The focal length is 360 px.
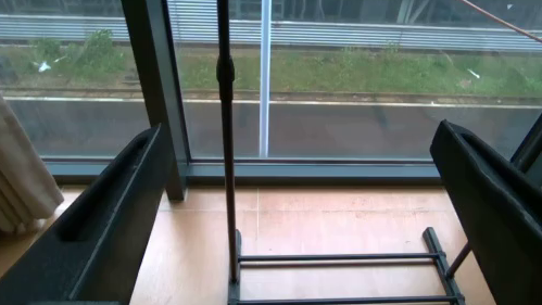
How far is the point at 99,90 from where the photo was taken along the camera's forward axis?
1.264 metres

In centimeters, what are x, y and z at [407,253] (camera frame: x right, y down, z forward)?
(49.2, 36.2, 126.5)

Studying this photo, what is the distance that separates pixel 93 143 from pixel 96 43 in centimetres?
43.3

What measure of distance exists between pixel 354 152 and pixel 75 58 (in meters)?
1.106

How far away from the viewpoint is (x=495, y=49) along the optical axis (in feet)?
3.994

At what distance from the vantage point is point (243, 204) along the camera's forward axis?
1.401m

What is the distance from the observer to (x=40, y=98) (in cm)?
127.2

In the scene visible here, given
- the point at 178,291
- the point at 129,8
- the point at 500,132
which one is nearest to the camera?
the point at 129,8

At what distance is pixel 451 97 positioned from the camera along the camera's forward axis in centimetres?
134.8

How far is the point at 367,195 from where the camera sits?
4.827 feet

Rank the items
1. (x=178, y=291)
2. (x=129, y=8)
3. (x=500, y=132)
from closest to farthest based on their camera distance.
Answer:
(x=129, y=8) < (x=178, y=291) < (x=500, y=132)

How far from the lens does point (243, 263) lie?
1223 millimetres

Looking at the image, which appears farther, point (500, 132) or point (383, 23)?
point (500, 132)

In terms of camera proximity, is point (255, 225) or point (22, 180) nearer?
point (22, 180)

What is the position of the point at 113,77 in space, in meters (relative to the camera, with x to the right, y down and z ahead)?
(-0.543, -0.260, 1.232)

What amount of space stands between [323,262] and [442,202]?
1.998 feet

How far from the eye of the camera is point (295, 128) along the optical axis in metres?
1.413

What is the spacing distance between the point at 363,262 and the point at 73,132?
3.891ft

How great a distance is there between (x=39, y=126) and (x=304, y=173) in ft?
3.399

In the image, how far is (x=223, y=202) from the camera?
1407 millimetres

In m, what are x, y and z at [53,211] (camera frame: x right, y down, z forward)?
(-0.729, 0.197, 1.203)

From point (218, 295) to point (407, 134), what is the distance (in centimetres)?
96.7

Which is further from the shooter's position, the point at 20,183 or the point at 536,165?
the point at 536,165
